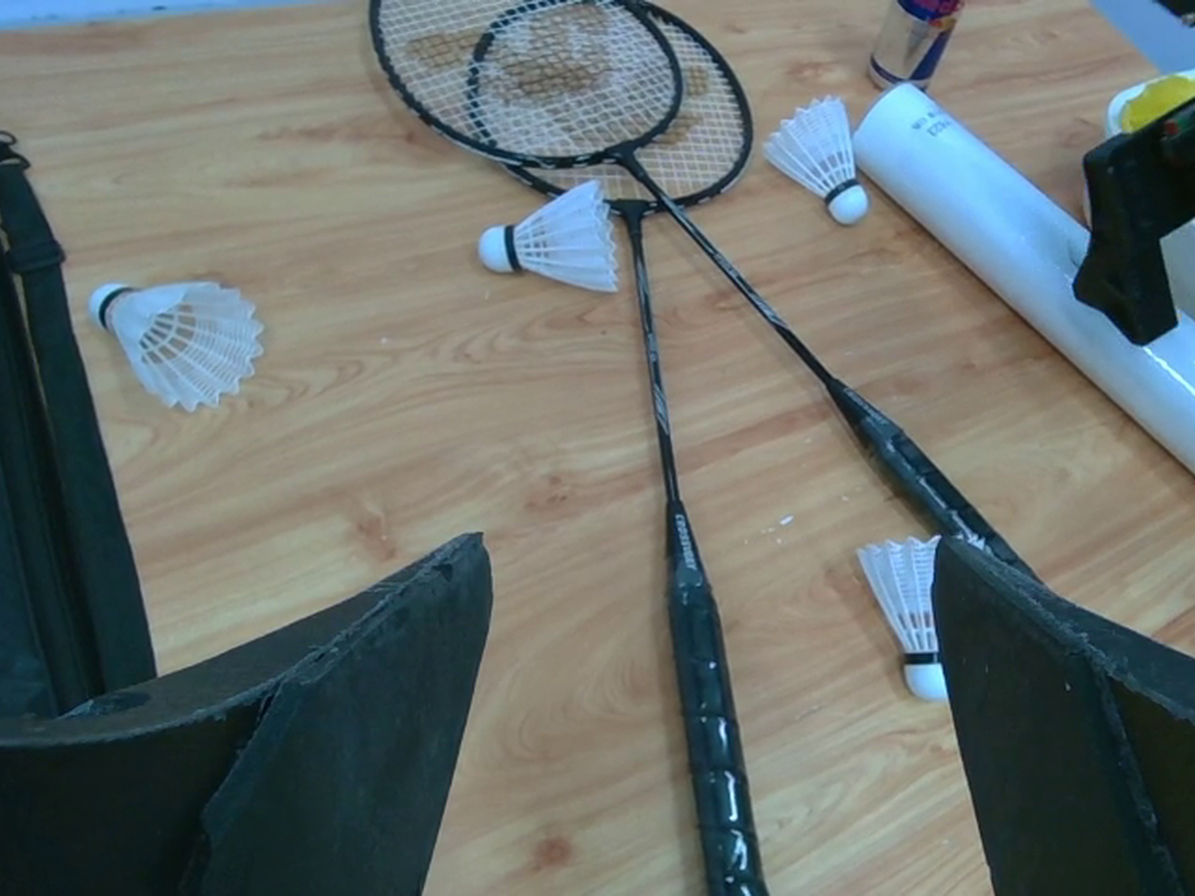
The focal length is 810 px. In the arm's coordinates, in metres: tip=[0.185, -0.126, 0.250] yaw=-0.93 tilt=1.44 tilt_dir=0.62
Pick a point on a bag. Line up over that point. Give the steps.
Bag: at (30, 620)
Spot straight below the gripper: (615, 782)
Offset right in the image ≈ -0.248 m
Offset up in the image ≈ 0.049 m
Image right, in the arm's axes = (cos(yaw), sin(yaw)) = (cos(-0.93), sin(-0.93)) = (0.598, -0.802)
Image up, in the arm's axes = (-sin(yaw), cos(yaw)) = (0.802, 0.598)
Move = offset right × image right + offset up × image up = -0.248 × (0.598, -0.802) + 0.049 × (0.802, 0.598) = (-0.109, 0.228) m
Goal = tip + move = (0.185, -0.126) + (-0.109, 0.228) = (0.076, 0.102) m
Distance to move = √((-0.109)² + 0.228²) = 0.253 m
Lined up before moving (within 0.02 m)? 0.253 ≥ 0.02, so no
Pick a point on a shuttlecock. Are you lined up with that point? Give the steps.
Shuttlecock: at (183, 325)
Spot straight below the gripper: (615, 782)
Offset right in the image ≈ -0.232 m
Offset up in the image ≈ 0.197 m
Image right, in the arm's axes = (cos(yaw), sin(yaw)) = (cos(-0.93), sin(-0.93)) = (0.598, -0.802)
Image up, in the arm's axes = (-sin(yaw), cos(yaw)) = (0.802, 0.598)
Move = offset right × image right + offset up × image up = -0.232 × (0.598, -0.802) + 0.197 × (0.802, 0.598) = (0.019, 0.304) m
Goal = tip + move = (0.185, -0.126) + (0.019, 0.304) = (0.204, 0.178) m
Distance to move = √(0.019² + 0.304²) = 0.305 m
Lined up (within 0.02 m)? 0.305 ≥ 0.02, so no
